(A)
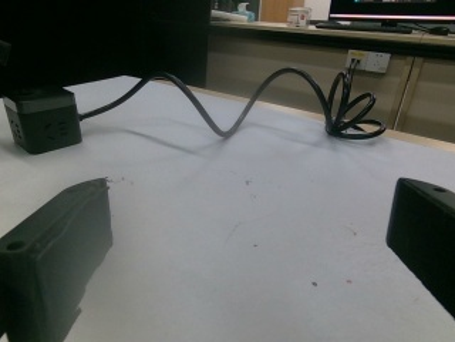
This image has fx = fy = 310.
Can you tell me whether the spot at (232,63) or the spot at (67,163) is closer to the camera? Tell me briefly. The nearer one is the spot at (67,163).
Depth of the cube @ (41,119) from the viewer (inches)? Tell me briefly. 12.4 inches or so.
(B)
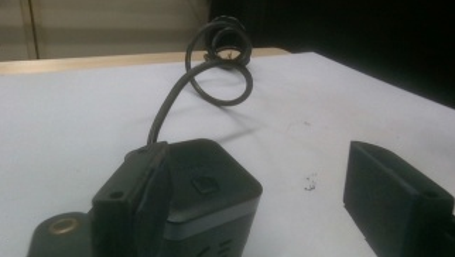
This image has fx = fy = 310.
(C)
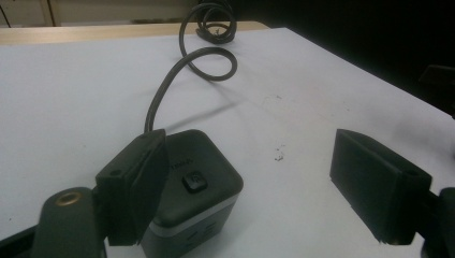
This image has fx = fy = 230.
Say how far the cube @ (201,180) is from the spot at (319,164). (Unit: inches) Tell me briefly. I get 6.9 inches.
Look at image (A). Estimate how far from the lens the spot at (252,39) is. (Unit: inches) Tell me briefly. Around 61.2 inches.
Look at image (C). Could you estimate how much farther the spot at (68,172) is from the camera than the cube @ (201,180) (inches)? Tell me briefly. It's 1.8 inches farther away.
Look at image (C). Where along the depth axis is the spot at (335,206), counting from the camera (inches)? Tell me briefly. Its depth is about 8.7 inches.
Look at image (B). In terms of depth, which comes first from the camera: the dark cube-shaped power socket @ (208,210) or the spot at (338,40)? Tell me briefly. I'd say the dark cube-shaped power socket @ (208,210).
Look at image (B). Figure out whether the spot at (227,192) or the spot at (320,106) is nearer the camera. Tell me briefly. The spot at (227,192), it seems.
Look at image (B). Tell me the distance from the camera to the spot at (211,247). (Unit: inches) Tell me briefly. 6.0 inches from the camera.
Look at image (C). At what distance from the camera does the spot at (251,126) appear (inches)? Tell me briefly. It's roughly 11.1 inches from the lens.
